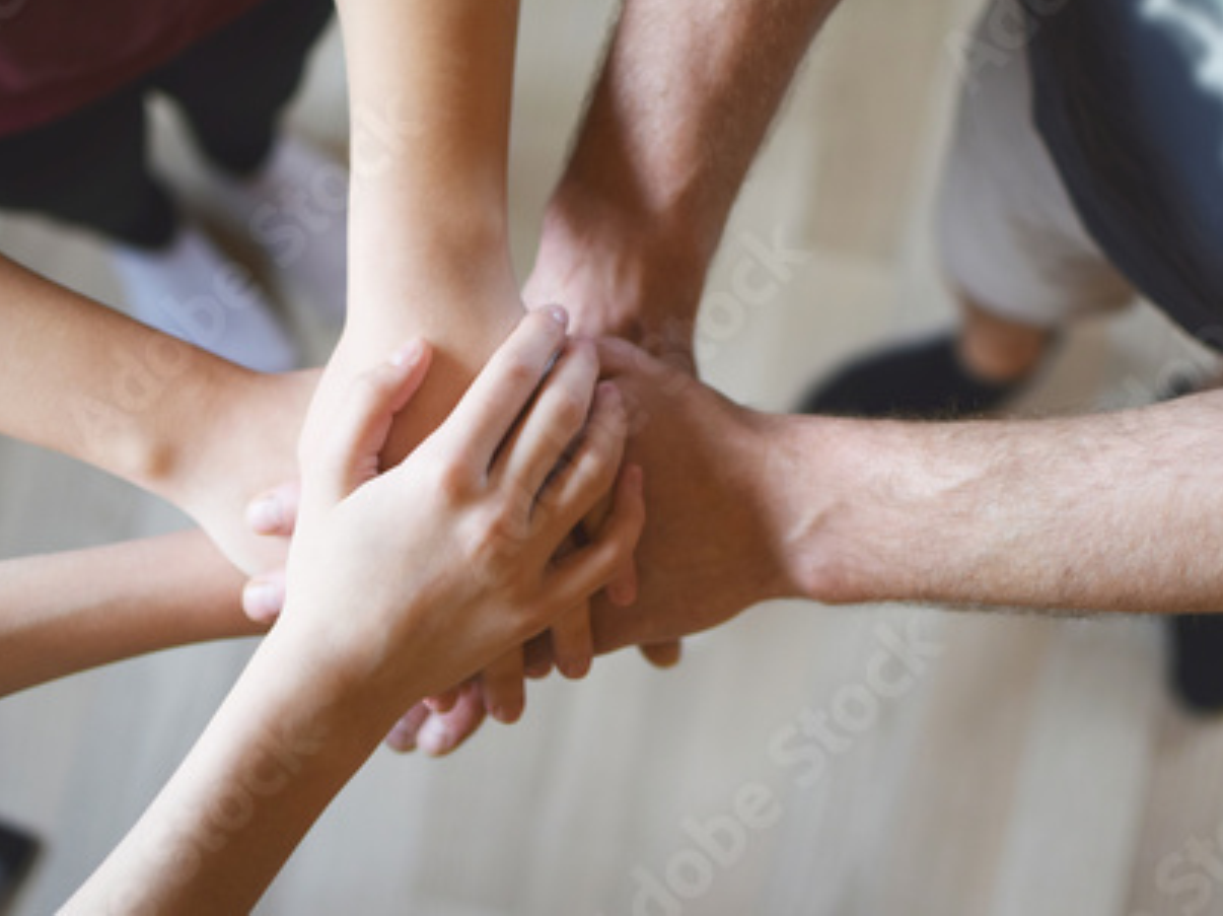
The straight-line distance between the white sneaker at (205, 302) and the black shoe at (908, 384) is 0.5 metres.
